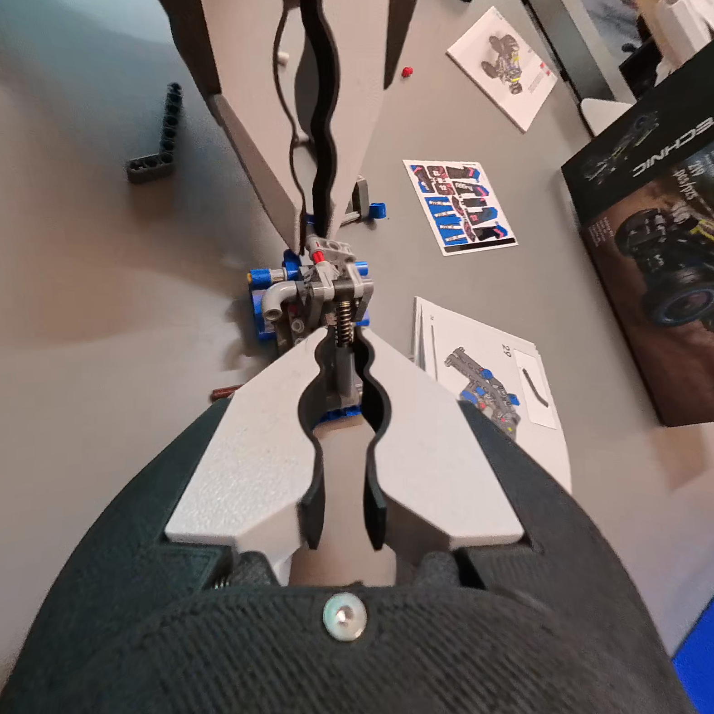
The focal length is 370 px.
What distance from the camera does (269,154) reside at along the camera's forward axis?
13.3 centimetres

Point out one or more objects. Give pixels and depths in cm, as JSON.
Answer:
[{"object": "dark L-shaped beam", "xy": [170, 135], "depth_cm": 18.7}, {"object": "leaflet", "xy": [502, 68], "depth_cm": 37.7}, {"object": "assembly", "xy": [314, 294], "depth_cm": 13.9}]

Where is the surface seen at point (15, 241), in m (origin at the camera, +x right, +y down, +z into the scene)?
(-0.142, -0.048, 0.146)

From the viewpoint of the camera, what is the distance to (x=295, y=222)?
15.2 cm

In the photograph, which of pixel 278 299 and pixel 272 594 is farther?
pixel 278 299

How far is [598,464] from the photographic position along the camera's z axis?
266 millimetres

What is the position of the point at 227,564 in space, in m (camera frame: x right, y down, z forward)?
(-0.022, 0.034, 0.059)

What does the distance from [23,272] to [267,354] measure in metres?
0.103

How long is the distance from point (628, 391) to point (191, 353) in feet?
1.090

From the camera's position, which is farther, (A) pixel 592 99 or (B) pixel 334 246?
(A) pixel 592 99

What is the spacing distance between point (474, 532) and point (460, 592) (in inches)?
0.54

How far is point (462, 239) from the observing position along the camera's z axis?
0.275 meters

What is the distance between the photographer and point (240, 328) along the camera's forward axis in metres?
0.178

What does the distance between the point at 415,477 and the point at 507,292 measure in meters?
0.241

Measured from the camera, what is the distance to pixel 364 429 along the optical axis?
0.192m

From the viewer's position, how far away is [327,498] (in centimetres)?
17.2

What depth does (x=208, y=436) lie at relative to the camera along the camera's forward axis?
3.21 inches

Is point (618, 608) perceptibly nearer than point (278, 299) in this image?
Yes
